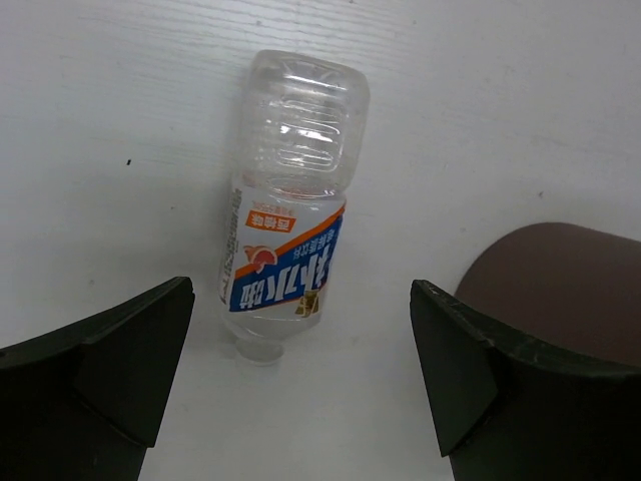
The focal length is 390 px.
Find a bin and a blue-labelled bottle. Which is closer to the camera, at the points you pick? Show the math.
Bin: at (561, 291), depth ≈ 24.0 cm
Blue-labelled bottle: at (291, 200), depth ≈ 20.4 cm
Depths: 20.4 < 24.0
Closer: blue-labelled bottle
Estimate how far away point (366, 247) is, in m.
0.293
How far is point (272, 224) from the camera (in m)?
0.206
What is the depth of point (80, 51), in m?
0.217
